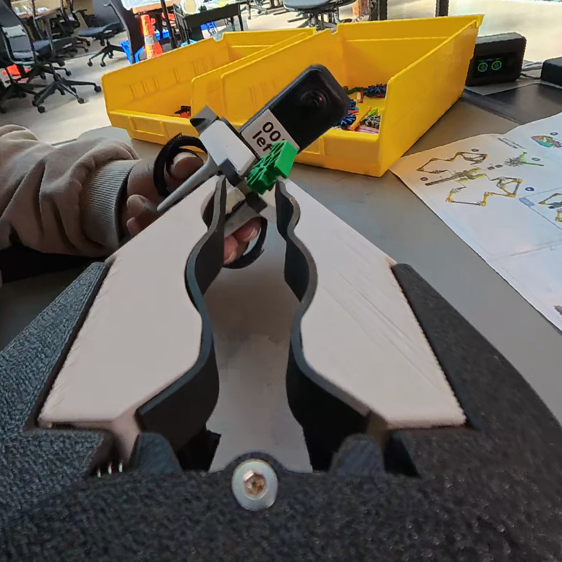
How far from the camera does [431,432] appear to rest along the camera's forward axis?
6.8 cm

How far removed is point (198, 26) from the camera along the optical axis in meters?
2.294

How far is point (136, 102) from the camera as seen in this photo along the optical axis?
0.617 metres

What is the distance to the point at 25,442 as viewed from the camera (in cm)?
6.2

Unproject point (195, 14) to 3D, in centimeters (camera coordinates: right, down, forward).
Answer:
(-52.8, -162.9, 222.6)

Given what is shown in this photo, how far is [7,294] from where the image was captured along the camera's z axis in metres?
0.350

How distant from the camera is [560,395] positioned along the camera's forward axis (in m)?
0.227

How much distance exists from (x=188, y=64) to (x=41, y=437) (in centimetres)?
74.8

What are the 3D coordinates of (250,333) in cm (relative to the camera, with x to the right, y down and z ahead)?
(-2.2, 3.3, 28.3)

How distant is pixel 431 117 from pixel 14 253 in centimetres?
47.4

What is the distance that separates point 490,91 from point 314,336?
62.7 centimetres

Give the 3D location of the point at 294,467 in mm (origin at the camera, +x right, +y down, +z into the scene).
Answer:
(5, 89, 216)

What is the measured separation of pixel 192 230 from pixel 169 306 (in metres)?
0.028

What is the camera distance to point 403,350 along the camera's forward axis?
0.079 metres

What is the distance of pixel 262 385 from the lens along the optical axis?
252 mm

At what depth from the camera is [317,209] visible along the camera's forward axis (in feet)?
0.380

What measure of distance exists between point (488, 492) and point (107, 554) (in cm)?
4.9

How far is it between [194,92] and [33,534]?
0.496 meters
